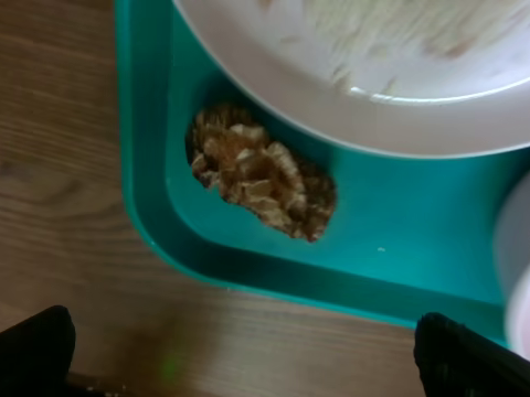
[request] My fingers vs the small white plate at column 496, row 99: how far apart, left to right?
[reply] Right: 9.0 cm
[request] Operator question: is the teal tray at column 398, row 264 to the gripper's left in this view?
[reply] Nope
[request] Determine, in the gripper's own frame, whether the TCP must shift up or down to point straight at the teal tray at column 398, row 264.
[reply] Down
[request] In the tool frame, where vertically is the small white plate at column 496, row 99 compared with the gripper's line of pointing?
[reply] Up: 4.8 cm
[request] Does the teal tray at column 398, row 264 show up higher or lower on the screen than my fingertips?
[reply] Higher
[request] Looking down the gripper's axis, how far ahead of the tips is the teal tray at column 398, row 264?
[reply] 7.5 cm
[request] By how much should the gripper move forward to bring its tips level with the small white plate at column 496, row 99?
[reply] 5.9 cm
